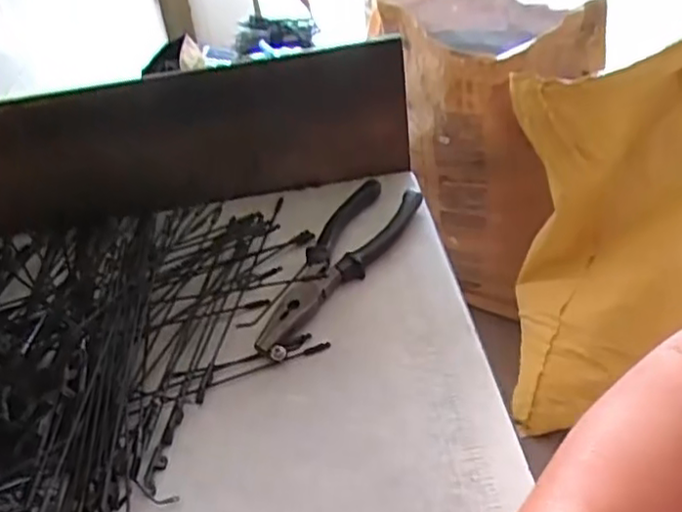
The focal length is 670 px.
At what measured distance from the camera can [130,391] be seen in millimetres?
387

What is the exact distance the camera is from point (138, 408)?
387 mm

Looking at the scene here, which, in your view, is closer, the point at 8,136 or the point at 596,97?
the point at 8,136

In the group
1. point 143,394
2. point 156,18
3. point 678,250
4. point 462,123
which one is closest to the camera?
point 143,394

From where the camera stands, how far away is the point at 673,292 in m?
1.040

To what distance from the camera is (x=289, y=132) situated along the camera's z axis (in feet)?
1.761

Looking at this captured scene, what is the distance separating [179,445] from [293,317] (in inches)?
4.14

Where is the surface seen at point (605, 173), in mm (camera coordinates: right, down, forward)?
(396, -124, 1004)

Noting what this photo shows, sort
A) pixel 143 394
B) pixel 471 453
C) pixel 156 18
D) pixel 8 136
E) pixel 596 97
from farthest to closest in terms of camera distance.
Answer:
1. pixel 156 18
2. pixel 596 97
3. pixel 8 136
4. pixel 143 394
5. pixel 471 453

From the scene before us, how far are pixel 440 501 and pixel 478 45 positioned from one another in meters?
0.951

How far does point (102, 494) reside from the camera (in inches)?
13.13

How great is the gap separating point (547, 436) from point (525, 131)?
1.801 feet

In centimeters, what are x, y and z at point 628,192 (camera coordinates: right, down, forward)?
(43.2, -9.6, 100.4)

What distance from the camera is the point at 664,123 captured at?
0.944 metres

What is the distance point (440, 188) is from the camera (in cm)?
119.9

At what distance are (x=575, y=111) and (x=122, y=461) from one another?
78.2 cm

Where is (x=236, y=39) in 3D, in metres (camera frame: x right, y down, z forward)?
(-0.292, -0.607, 1.878)

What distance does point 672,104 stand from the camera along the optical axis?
93.1 cm

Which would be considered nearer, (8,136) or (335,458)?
(335,458)

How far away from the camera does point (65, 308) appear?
43.3 centimetres

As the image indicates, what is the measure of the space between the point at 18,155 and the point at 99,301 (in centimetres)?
16.5

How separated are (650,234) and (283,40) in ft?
3.769
